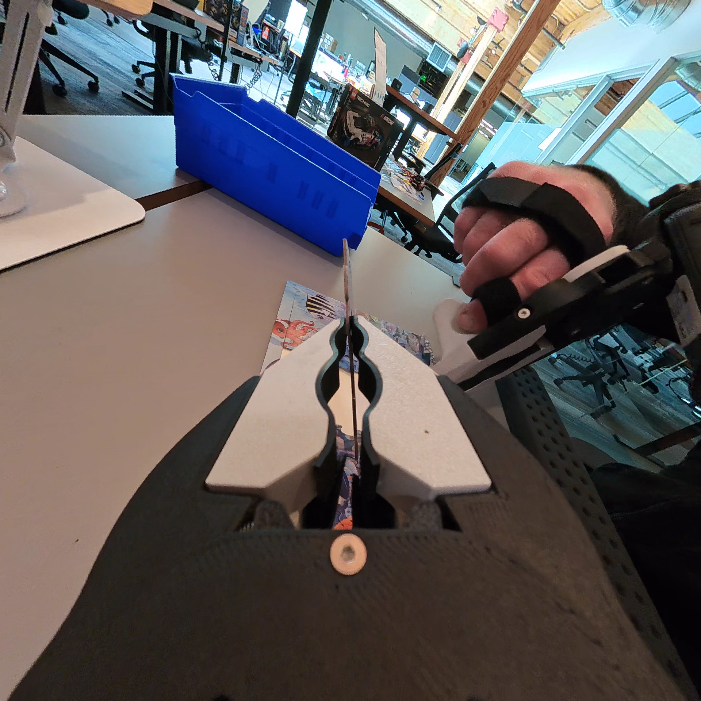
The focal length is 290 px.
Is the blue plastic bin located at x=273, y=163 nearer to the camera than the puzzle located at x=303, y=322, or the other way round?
the puzzle
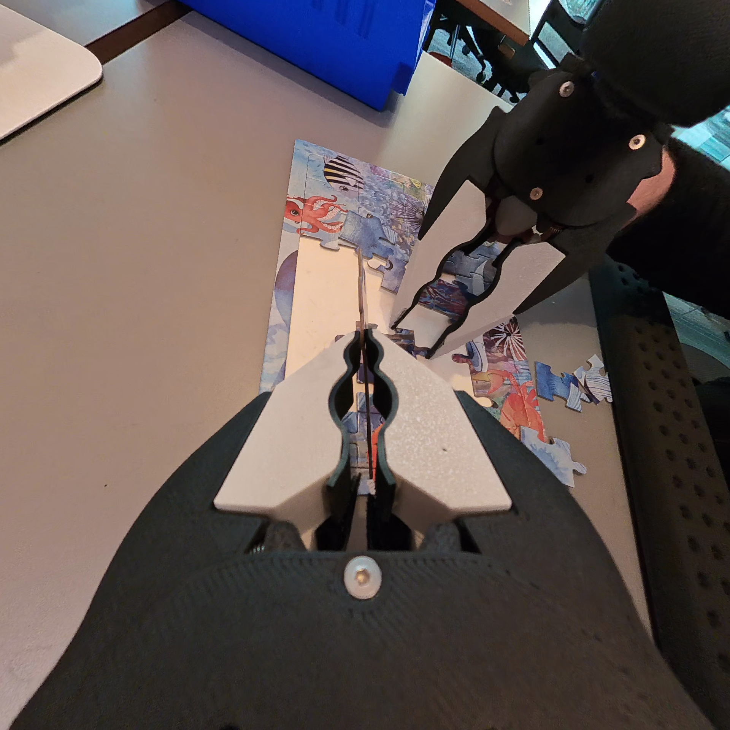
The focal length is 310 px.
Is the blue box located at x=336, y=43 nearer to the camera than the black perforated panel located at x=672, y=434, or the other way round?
the black perforated panel
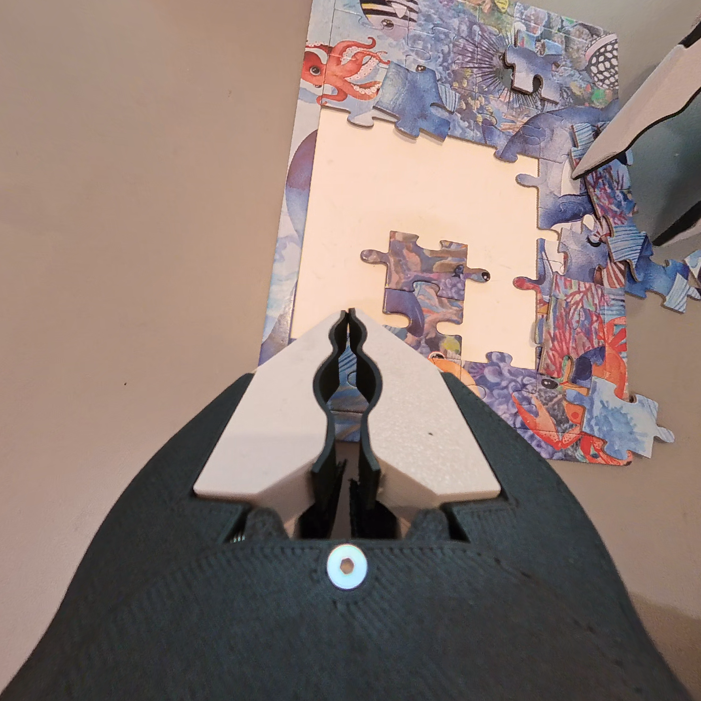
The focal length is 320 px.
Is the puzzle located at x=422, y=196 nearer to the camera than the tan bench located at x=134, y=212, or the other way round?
the tan bench
